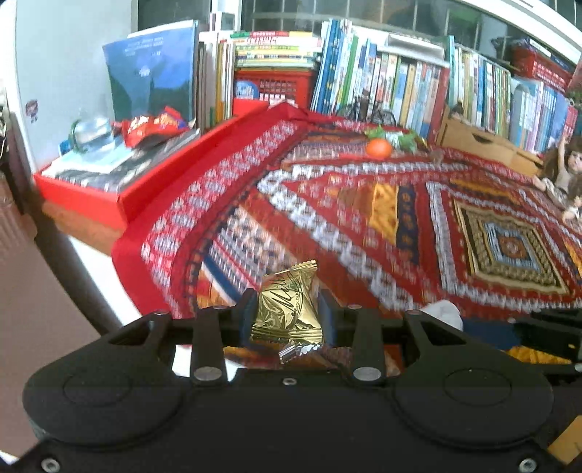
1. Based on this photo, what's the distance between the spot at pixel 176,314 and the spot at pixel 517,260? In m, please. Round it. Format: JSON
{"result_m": 0.49}
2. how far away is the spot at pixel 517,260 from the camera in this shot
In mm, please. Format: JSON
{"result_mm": 304}
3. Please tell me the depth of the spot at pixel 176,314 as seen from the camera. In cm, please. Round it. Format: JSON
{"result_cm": 30}
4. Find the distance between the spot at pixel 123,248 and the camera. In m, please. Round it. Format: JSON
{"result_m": 0.27}
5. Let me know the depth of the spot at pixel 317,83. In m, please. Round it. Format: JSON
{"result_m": 0.65}
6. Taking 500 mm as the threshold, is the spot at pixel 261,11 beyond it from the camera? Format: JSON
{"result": true}
